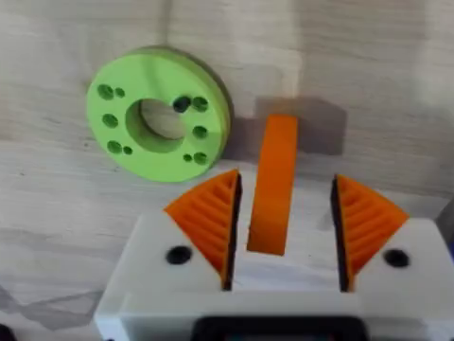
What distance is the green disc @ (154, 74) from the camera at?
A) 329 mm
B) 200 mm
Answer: B) 200 mm
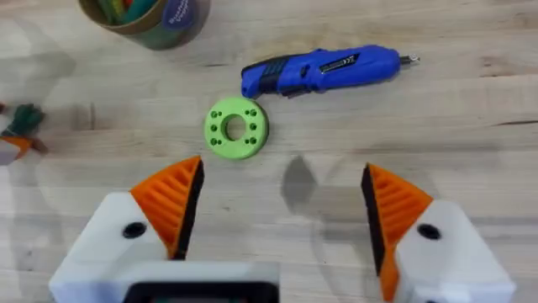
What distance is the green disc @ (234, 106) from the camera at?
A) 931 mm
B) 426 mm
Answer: B) 426 mm
